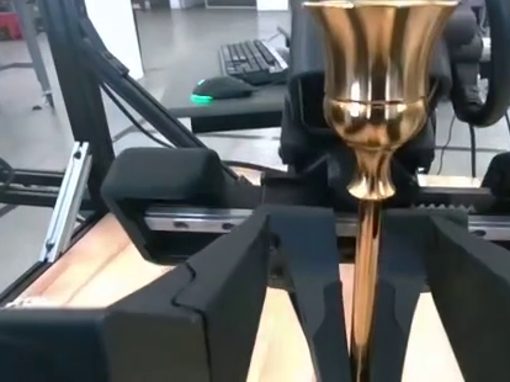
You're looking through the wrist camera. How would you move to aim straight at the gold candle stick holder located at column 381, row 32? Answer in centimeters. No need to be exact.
That's 1 centimeter right and 5 centimeters up.
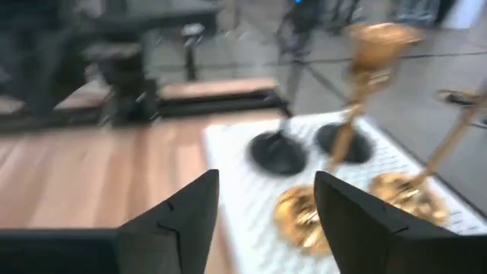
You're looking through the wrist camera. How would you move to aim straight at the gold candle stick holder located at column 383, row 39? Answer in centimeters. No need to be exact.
That's 5 centimeters right and 6 centimeters up.
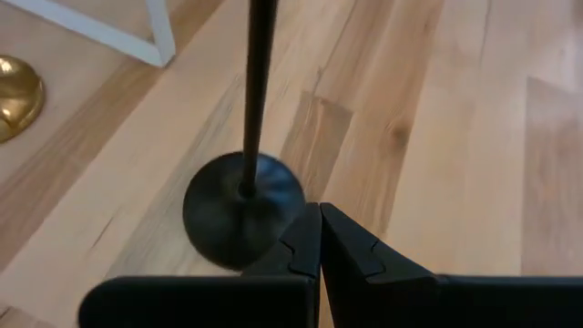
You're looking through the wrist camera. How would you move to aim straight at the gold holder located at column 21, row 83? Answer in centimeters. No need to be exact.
That's 17 centimeters left and 4 centimeters up.
